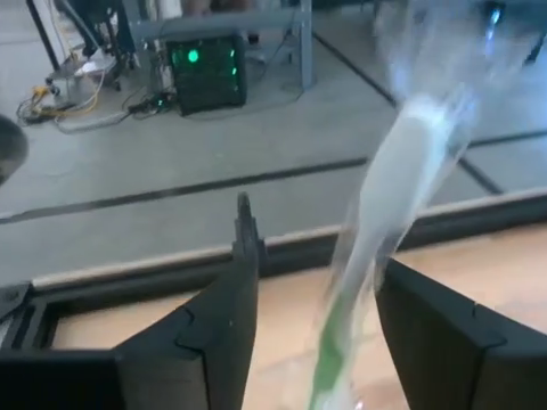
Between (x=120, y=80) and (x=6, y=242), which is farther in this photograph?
(x=120, y=80)

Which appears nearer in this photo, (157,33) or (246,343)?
(246,343)

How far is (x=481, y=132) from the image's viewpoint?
7.047 feet

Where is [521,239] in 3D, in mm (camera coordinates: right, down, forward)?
(210, 29, 302)

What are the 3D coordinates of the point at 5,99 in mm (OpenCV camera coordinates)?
(-2157, -847, 3026)

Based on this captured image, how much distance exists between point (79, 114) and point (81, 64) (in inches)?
31.82

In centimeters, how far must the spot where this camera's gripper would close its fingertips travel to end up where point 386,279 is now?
2.1

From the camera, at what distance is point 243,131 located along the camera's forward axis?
2.44 meters

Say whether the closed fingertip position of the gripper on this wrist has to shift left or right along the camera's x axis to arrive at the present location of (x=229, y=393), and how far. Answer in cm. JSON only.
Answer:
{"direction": "left", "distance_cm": 2.3}

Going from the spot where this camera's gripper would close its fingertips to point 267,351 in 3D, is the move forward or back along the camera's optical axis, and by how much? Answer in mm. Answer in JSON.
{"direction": "forward", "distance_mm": 127}

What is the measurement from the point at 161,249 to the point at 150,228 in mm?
167

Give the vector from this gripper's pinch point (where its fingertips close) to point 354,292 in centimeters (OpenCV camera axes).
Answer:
(0.9, 0.4, -0.7)

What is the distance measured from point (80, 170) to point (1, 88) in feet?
5.76

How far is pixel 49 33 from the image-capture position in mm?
3257

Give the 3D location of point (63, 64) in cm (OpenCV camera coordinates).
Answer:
(-190.1, -127.4, 339.3)

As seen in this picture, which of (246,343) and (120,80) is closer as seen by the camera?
(246,343)

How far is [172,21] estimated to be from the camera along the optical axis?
2521 mm

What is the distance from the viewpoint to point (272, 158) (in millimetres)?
2134

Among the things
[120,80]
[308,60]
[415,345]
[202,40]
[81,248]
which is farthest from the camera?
[120,80]

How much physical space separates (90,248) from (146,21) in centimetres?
169.0

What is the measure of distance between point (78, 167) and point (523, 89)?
120.60 inches

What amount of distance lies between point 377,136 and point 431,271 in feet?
6.84

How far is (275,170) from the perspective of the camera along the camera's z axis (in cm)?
203.1

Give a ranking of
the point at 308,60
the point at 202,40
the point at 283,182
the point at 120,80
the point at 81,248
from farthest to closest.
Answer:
the point at 120,80
the point at 308,60
the point at 202,40
the point at 283,182
the point at 81,248

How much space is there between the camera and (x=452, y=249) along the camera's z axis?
0.975ft

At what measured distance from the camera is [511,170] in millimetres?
1832

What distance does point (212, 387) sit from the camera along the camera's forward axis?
2.39 inches
